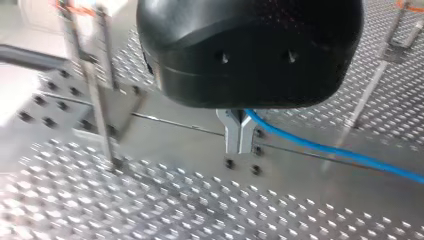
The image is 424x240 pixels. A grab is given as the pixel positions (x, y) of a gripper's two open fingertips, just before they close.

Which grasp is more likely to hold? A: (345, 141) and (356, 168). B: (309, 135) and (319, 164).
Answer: B

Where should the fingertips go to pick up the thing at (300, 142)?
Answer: [[309, 139], [314, 159]]

